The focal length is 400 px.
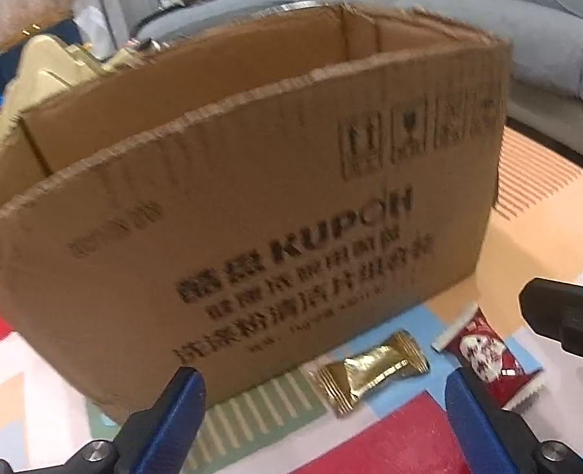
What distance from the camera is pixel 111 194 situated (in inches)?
4.38

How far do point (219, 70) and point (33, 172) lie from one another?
5.24 inches

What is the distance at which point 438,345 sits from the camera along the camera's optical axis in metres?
0.20

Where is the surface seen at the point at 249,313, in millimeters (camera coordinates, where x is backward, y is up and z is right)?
(-167, -32, -18)

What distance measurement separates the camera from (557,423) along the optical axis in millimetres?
152

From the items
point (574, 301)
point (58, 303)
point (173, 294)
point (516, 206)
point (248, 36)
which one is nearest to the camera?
point (574, 301)

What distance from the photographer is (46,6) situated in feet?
1.24

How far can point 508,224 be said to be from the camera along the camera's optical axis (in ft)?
0.88

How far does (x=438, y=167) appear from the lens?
0.532 ft

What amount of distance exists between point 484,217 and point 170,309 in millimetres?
170

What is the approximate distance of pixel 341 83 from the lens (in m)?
0.12

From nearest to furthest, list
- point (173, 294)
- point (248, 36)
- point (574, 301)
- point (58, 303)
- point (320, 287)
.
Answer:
1. point (574, 301)
2. point (58, 303)
3. point (173, 294)
4. point (320, 287)
5. point (248, 36)

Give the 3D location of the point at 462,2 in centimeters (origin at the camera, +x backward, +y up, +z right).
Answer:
(-93.2, 70.0, 47.7)

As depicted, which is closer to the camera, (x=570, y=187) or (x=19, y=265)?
(x=19, y=265)

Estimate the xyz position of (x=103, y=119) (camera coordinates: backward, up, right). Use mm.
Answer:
(-226, 76, -120)

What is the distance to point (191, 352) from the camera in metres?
0.17

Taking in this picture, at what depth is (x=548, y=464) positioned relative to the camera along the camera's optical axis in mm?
59

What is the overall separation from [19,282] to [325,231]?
11.7cm

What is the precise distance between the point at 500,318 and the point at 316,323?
114mm

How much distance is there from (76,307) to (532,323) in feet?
0.51

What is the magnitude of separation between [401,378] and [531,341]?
8.3 centimetres

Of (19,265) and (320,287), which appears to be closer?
(19,265)

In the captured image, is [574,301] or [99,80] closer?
[574,301]
